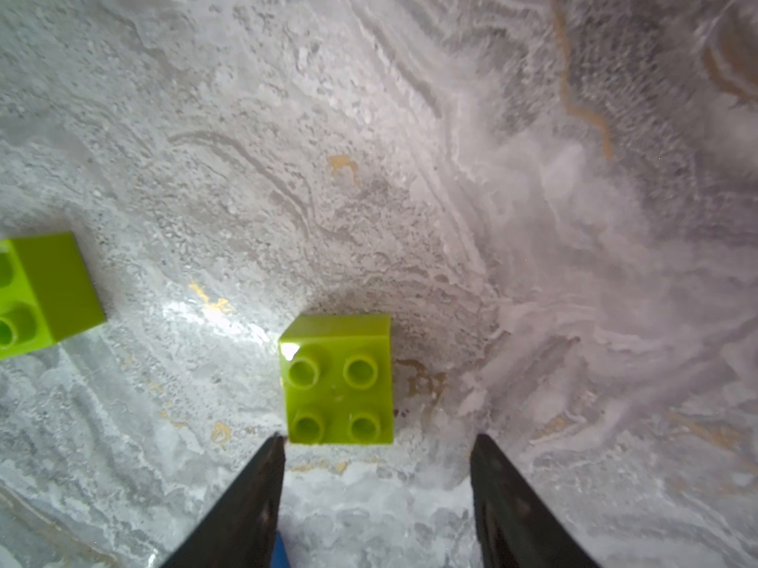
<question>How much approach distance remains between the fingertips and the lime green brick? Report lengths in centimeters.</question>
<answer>Around 0.8 cm forward.</answer>
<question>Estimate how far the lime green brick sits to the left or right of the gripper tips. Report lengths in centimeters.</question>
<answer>1.1 cm left, more or less.</answer>
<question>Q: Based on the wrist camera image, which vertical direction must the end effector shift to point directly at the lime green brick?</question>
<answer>Direction: up.</answer>
